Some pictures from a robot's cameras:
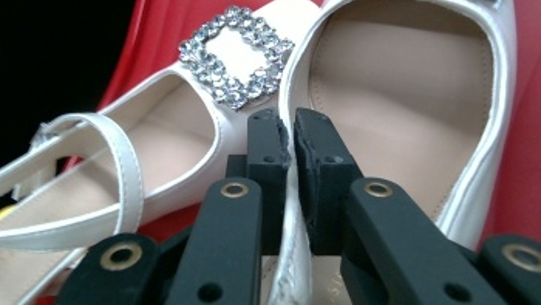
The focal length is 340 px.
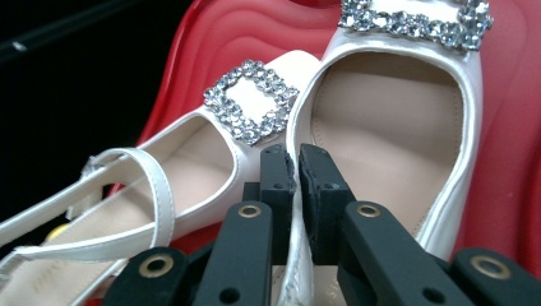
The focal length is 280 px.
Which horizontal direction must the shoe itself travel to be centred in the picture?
right

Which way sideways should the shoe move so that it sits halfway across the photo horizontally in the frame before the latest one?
right

